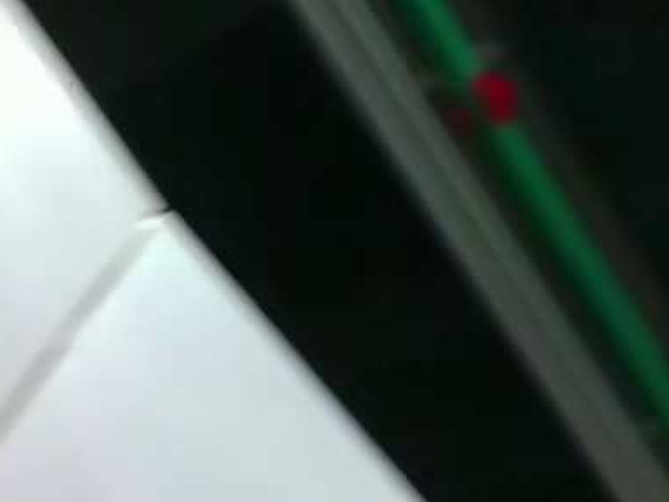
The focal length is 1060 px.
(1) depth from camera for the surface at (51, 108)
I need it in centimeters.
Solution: 67.8
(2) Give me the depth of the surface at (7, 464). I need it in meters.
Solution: 0.556
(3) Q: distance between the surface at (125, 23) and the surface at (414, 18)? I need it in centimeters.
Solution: 56.0
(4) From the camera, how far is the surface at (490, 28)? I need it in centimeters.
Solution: 229.2
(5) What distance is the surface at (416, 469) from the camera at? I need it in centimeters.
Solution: 276.0
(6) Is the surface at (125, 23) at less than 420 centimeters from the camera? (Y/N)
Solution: Y
